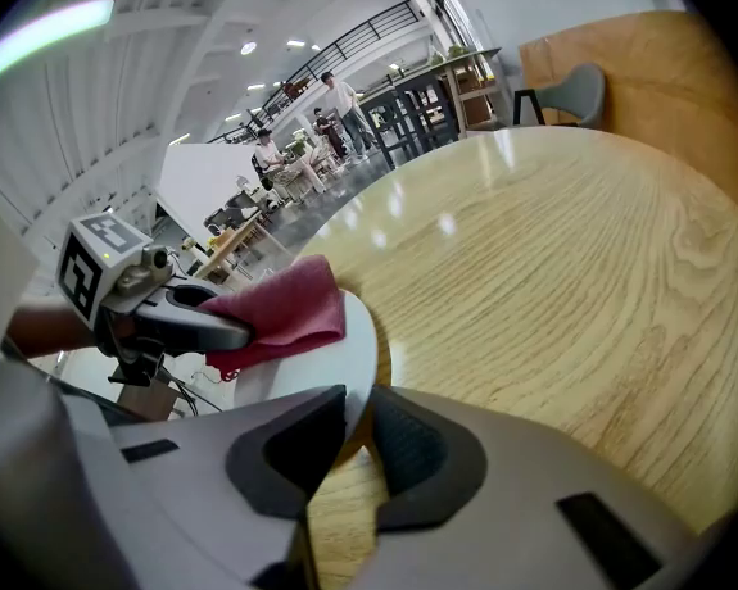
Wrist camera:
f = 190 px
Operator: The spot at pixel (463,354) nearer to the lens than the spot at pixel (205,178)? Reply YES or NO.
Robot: YES
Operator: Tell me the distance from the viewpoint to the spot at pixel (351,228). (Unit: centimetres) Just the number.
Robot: 26.1
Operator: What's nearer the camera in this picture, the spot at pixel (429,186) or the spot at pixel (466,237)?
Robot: spot at pixel (466,237)
